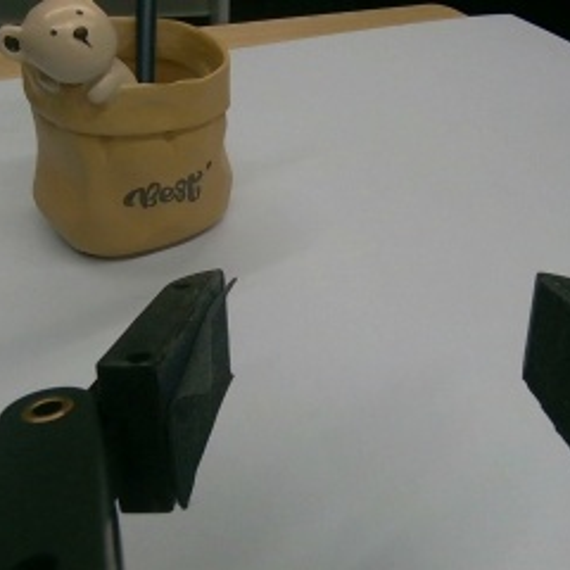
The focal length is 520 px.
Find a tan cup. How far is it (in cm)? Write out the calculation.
Location: (134, 179)
Opposite edges: (39, 147), (223, 130)
Span in the image = √((223 − 39)² + (147 − 130)²) = 185 px
Physical span ≈ 7.2 cm
Depth = focal length × physical span / span in the image = 520 × 7.2 / 185 = 20.2 cm
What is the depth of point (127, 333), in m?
0.077
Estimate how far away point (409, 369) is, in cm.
20.9
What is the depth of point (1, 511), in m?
0.051
